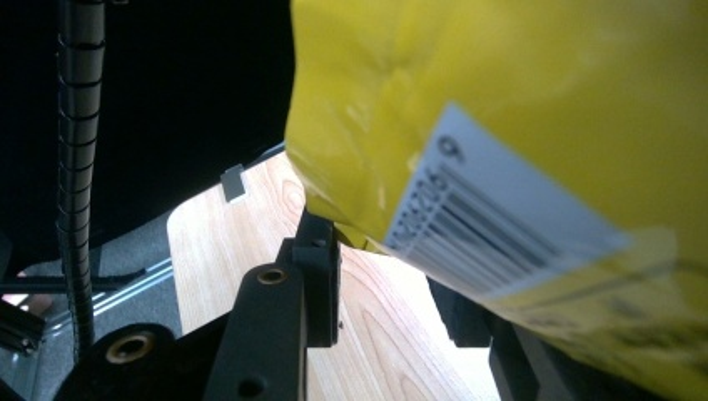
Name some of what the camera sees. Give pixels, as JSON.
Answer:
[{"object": "bag", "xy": [518, 157]}]

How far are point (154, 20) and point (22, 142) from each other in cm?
46.3

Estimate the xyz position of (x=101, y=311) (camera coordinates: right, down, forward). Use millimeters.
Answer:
(-811, 359, 1159)

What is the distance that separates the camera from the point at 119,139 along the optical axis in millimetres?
997

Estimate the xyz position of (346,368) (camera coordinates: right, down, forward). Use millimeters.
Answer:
(-4, 106, 227)

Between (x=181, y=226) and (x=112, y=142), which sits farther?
(x=112, y=142)

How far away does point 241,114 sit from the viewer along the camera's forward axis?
106.6 centimetres

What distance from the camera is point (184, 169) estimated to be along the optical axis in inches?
44.60

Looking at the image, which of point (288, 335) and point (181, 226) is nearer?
point (288, 335)

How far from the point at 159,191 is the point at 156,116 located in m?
0.282

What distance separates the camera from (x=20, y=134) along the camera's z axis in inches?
34.66

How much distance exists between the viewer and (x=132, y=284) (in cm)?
119.1

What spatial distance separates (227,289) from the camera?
0.291m

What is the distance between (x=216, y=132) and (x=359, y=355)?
3.242 ft

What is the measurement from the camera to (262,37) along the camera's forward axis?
3.083 ft

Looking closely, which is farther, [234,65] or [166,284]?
[166,284]

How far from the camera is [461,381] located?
0.678ft

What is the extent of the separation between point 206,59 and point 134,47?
0.158m
